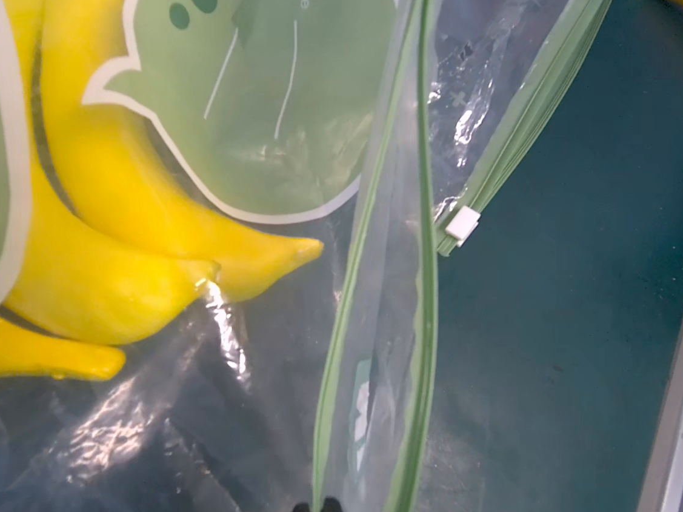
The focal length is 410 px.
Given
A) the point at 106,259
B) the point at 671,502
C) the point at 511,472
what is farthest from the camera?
the point at 671,502

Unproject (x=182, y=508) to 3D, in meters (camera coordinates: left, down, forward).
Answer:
(0.055, 0.081, 0.135)

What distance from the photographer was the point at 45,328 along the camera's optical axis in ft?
0.425

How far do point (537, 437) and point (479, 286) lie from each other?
65 millimetres

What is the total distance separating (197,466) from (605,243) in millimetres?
235

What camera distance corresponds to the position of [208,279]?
0.151m

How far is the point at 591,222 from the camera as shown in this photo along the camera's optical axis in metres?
0.240

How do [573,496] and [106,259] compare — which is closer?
[106,259]

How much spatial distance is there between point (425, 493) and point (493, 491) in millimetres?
32

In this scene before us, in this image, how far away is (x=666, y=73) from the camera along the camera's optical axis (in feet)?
1.071

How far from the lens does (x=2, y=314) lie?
125mm

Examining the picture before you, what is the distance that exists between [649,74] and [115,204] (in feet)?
1.216

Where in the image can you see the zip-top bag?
[245, 71]

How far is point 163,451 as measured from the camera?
138 mm

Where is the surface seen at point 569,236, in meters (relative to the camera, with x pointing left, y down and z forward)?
(-0.124, -0.010, 0.230)

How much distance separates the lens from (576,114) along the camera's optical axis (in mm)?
270

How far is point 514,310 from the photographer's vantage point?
0.200 metres

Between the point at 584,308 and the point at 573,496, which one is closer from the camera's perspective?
the point at 573,496
